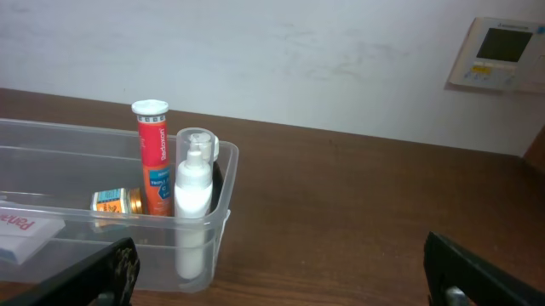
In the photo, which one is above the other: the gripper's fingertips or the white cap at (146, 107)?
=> The white cap at (146, 107).
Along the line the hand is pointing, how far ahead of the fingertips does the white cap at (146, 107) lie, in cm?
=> Roughly 18.9 centimeters.
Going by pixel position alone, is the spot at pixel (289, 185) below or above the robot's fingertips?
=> Above.
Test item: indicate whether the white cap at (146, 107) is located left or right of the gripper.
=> Left.
